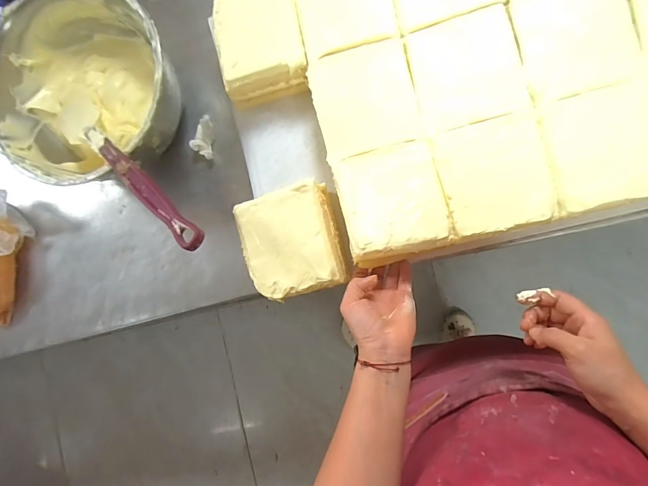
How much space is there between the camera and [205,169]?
61.0cm

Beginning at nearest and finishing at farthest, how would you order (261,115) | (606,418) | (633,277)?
(606,418) < (261,115) < (633,277)

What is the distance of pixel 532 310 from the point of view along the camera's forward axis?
0.394 m

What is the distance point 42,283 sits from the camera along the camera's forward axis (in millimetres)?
646

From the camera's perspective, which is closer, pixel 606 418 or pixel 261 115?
pixel 606 418

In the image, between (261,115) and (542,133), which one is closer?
(542,133)

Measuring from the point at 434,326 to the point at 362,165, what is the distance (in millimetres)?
898

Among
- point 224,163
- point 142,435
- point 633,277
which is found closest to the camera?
point 224,163

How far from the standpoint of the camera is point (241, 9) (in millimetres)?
500

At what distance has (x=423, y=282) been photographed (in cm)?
123.3

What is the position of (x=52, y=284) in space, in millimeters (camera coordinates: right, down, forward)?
(-430, 70, 638)

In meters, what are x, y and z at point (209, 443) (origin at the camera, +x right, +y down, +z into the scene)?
(-0.403, 0.714, 1.343)

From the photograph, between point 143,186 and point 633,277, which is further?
point 633,277

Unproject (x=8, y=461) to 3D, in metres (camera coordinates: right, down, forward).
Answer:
(-1.150, 0.806, 1.422)

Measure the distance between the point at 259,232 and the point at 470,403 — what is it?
1.017 feet

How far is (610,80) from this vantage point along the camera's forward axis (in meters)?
0.398

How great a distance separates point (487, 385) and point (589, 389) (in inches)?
4.66

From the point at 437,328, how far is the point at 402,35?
943mm

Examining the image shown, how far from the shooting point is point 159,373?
54.35 inches

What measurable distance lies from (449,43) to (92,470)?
1714mm

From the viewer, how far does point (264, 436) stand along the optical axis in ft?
4.276

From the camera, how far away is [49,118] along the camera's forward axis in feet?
1.974

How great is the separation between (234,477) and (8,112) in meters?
1.261
